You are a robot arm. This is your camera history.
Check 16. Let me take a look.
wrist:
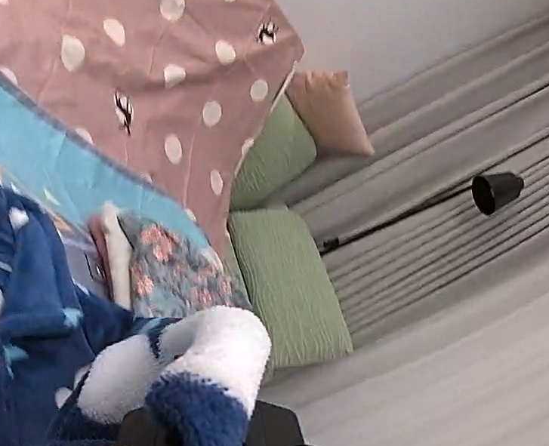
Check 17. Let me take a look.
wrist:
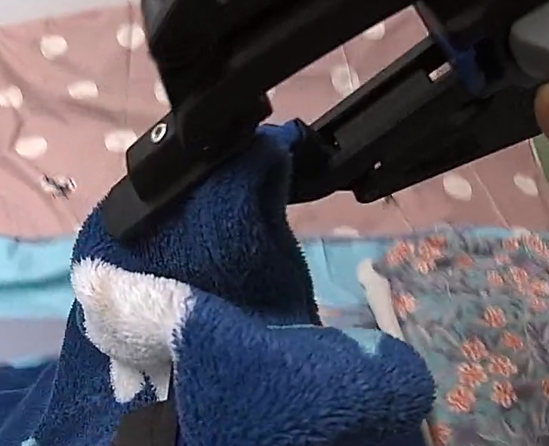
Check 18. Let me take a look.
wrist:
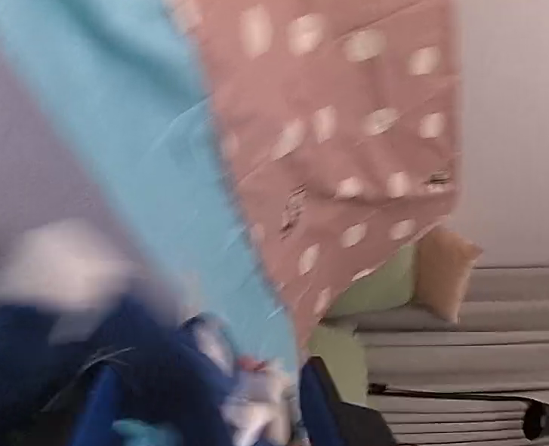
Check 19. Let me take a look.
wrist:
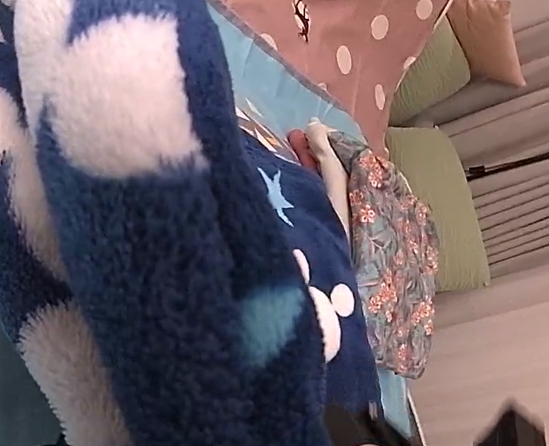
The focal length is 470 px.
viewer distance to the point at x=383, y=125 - 1.2 m
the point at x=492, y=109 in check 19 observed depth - 1.4 m
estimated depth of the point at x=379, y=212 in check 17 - 0.8 m
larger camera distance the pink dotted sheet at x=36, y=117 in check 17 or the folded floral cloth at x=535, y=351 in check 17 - The pink dotted sheet
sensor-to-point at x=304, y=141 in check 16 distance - 1.5 m
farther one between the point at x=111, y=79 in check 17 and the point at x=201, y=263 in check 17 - The point at x=111, y=79 in check 17
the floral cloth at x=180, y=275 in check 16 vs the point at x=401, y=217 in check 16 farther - The point at x=401, y=217 in check 16
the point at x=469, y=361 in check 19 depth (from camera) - 1.3 m
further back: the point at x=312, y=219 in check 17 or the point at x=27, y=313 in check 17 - The point at x=312, y=219 in check 17
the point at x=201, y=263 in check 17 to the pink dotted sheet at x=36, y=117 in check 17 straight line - 1.0 m
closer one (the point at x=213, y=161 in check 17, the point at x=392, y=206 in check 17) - The point at x=213, y=161 in check 17
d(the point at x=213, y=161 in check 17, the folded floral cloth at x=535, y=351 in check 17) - 0.3 m
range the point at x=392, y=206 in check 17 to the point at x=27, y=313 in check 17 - 0.6 m
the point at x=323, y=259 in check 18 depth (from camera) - 1.1 m
